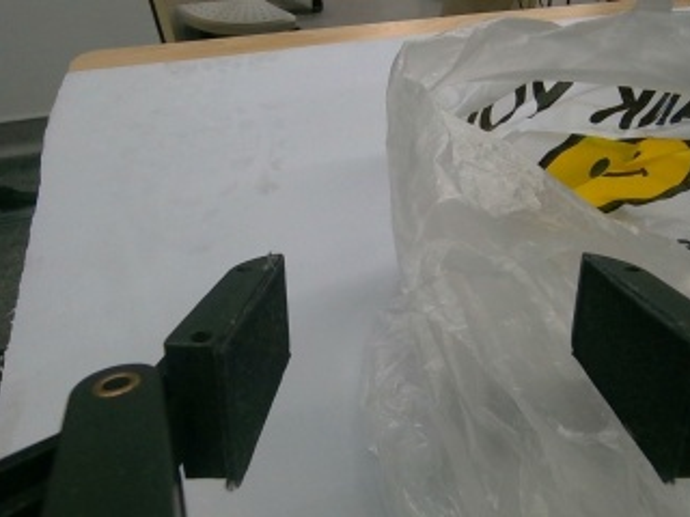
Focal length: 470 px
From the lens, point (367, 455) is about 0.169 m away.
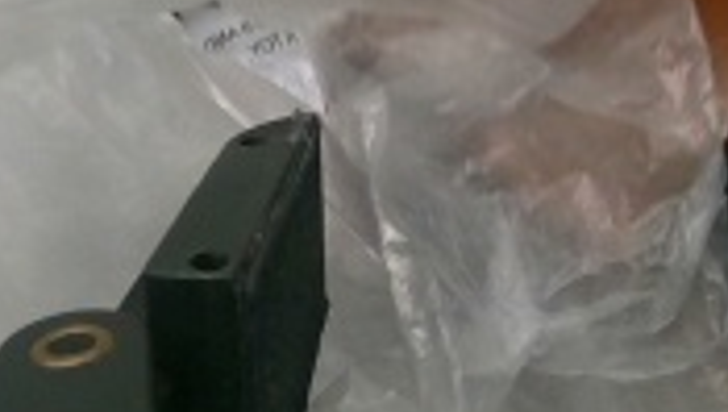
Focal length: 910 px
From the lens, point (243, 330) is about 0.076 m away.
